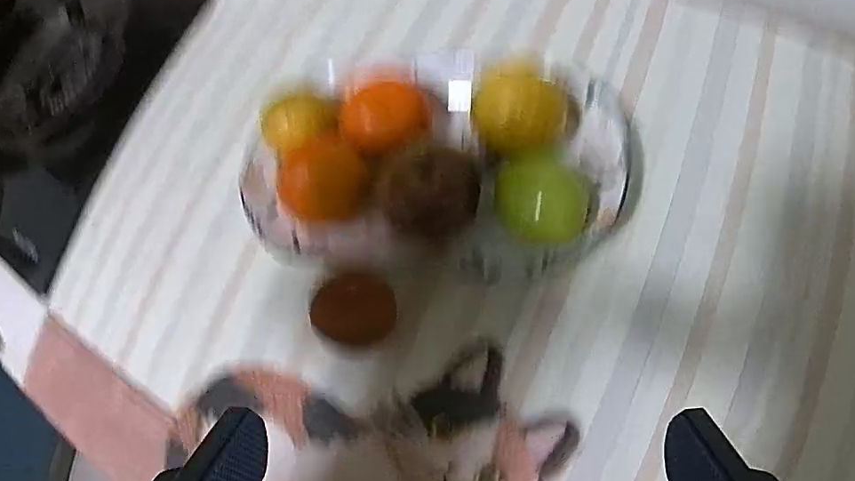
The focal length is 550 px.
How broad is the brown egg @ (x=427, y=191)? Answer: 6 cm.
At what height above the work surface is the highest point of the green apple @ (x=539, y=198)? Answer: 6 cm.
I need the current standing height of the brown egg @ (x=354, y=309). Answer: 5 cm.
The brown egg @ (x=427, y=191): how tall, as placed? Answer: 6 cm.
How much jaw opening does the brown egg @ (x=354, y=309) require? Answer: 5 cm.
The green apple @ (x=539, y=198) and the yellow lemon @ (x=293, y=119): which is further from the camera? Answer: The yellow lemon.
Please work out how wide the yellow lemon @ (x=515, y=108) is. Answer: 6 cm.
